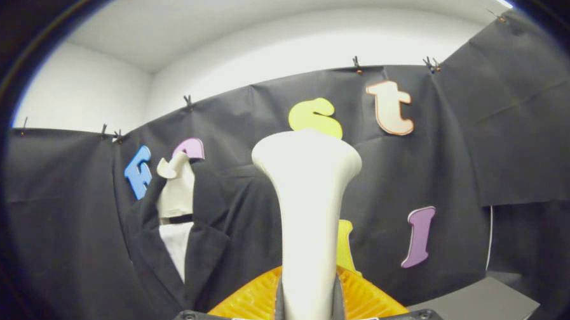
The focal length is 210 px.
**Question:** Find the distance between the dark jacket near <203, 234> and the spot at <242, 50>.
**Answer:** The actual distance between the dark jacket near <203, 234> and the spot at <242, 50> is close to 122.5 cm.

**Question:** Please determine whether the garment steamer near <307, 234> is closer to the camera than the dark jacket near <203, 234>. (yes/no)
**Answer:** Yes.

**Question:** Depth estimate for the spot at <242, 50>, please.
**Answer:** The depth of the spot at <242, 50> is 107.4 cm.

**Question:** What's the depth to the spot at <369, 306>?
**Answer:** Looking through the camera, the spot at <369, 306> is about 6.7 cm away.

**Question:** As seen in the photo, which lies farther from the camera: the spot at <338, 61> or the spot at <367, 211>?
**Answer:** Of the two, the spot at <338, 61> and the spot at <367, 211>, the farther is the spot at <338, 61>.

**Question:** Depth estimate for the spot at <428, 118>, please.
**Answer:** From where the picture was taken, the spot at <428, 118> is about 68.4 cm away.

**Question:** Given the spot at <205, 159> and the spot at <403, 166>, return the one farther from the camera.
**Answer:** Seen from the camera, of the spot at <205, 159> and the spot at <403, 166> the further one is the spot at <205, 159>.

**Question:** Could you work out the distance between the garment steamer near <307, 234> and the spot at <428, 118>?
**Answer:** The segment joining the garment steamer near <307, 234> and the spot at <428, 118> has a length of 85.3 cm.

